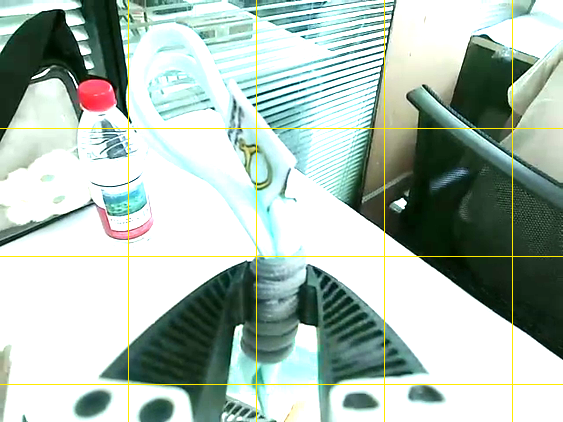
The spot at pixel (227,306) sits 0.110 m from the camera.
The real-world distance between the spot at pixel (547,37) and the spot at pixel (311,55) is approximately 0.990 m.
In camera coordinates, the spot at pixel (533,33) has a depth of 1.432 m.
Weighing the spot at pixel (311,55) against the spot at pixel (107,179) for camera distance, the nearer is the spot at pixel (107,179).
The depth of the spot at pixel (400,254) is 0.581 m.
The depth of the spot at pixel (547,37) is 1.411 m.
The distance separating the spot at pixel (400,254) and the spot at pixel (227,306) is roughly 0.505 m.
